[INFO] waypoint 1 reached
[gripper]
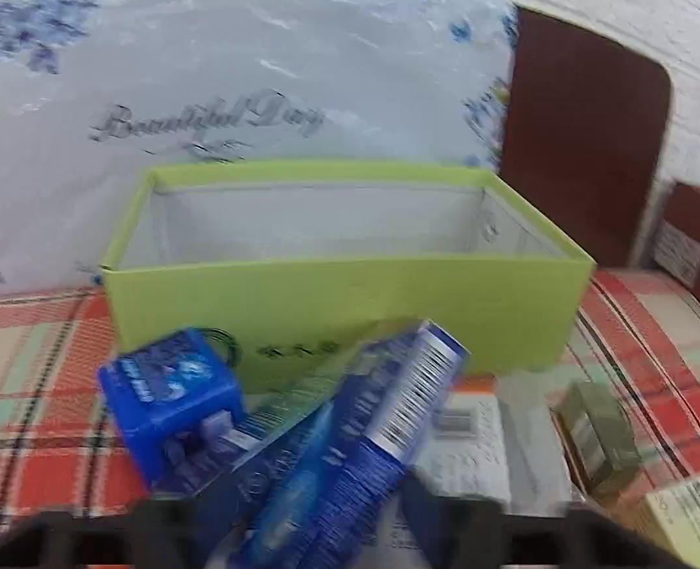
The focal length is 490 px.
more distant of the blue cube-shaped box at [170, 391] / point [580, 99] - Point [580, 99]
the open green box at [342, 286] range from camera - 0.246 meters
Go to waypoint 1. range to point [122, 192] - 0.348 meters
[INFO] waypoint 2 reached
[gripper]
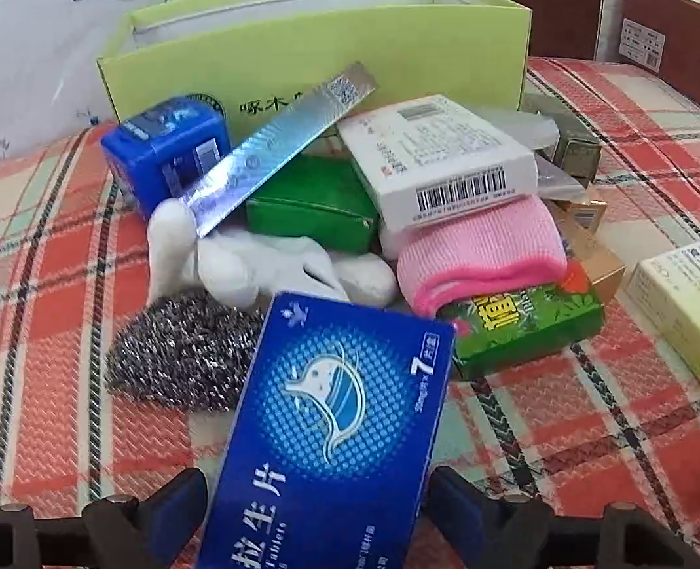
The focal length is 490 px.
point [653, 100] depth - 0.401 meters
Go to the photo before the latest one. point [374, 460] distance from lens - 0.141 meters
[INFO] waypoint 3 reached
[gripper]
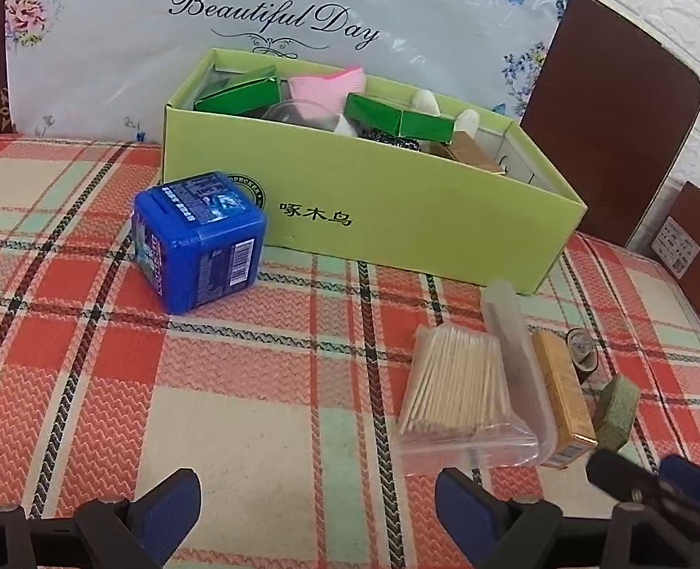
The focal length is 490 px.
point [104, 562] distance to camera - 0.063 meters
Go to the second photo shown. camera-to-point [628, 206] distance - 0.278 meters
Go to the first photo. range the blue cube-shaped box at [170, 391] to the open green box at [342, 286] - 0.099 meters
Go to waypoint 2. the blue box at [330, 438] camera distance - 0.126 meters
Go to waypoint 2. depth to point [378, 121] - 0.247 meters
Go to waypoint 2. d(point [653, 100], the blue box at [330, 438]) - 0.481 meters
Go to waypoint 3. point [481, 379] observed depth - 0.260 meters
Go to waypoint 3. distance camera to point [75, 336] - 0.225 meters
